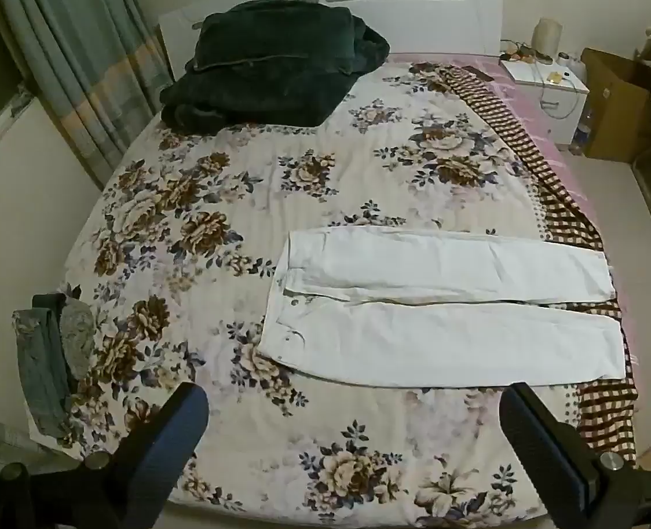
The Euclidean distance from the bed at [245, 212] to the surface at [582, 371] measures 939 mm.
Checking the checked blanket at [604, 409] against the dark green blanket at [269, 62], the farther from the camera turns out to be the dark green blanket.
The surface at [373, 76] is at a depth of 1369 mm.
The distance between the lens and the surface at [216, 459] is 635 mm.
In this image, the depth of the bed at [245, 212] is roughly 983 mm.
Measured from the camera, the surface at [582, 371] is 571 mm away.
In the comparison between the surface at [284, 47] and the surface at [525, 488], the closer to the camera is the surface at [525, 488].
